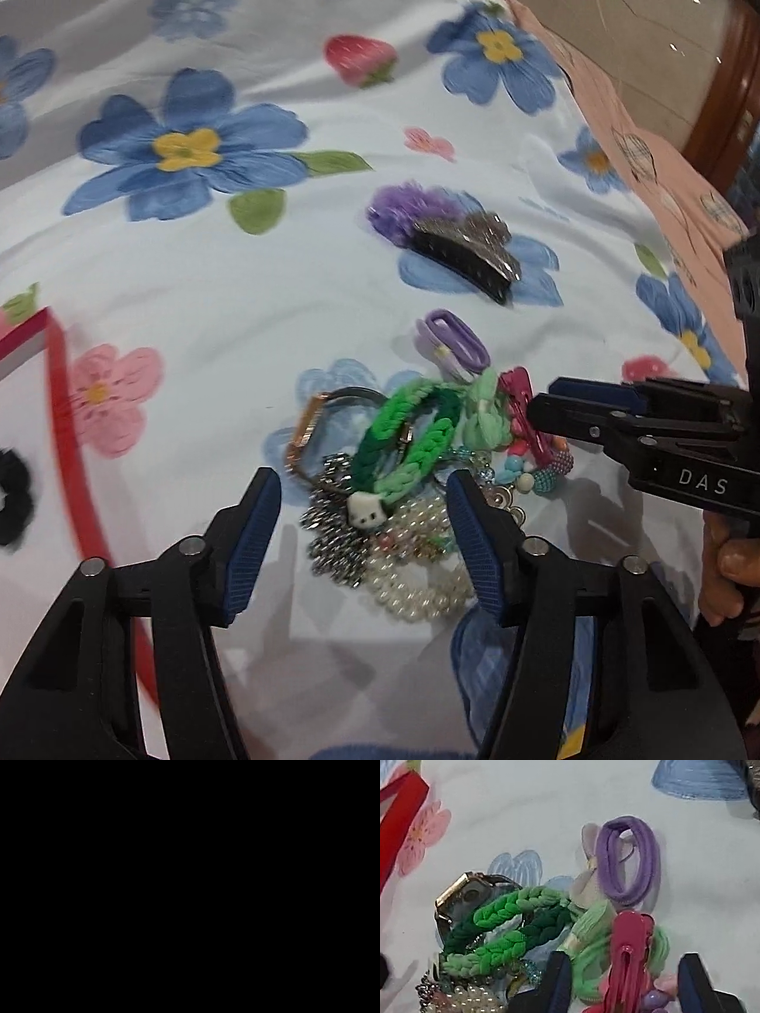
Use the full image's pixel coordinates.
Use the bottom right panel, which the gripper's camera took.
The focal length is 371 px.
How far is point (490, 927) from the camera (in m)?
0.18
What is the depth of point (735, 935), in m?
0.15
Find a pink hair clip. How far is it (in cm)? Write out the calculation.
Location: (629, 977)
Endpoints: (608, 982), (649, 988)
Span in pixels = √((649 − 608)² + (988 − 982)²) = 41 px
Physical span ≈ 1.7 cm
Distance from the camera = focal length × physical span ÷ span in pixels = 371 × 1.7 ÷ 41 = 15.4 cm
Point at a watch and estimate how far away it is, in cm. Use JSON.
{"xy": [467, 896], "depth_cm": 20.5}
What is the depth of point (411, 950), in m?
0.22
